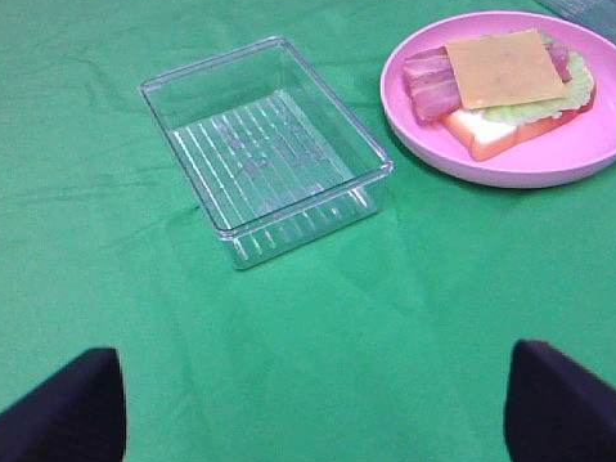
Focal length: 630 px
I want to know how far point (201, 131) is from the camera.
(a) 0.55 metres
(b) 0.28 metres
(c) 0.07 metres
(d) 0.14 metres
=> (a)
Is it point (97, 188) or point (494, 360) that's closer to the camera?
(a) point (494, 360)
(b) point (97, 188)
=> (a)
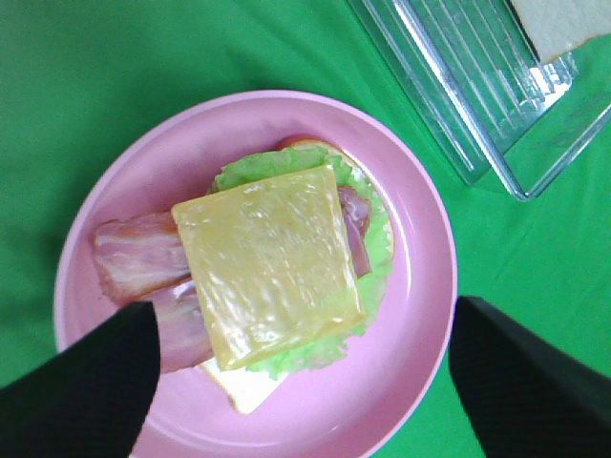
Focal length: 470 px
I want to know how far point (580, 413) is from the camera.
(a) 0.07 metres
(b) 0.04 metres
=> (a)
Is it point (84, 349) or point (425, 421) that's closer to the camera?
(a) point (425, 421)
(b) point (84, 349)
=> (b)
